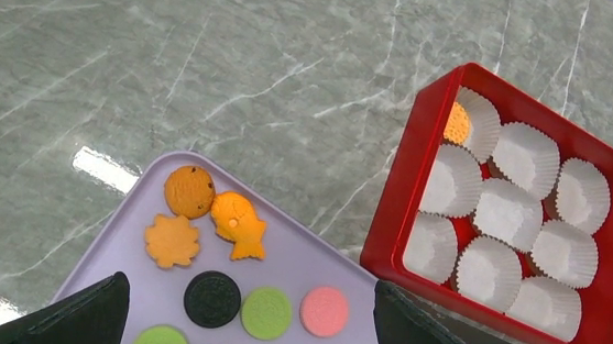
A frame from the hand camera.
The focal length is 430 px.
Which of the dozen small flat cookies at <265, 313> or the round orange chip cookie at <188, 190> has the larger y coordinate if y increases downward in the image?
Answer: the dozen small flat cookies
If you slide a card upward over the picture from the bottom, which of the round orange chip cookie at <188, 190> or the dozen small flat cookies at <265, 313> disappears sooner?
Answer: the dozen small flat cookies
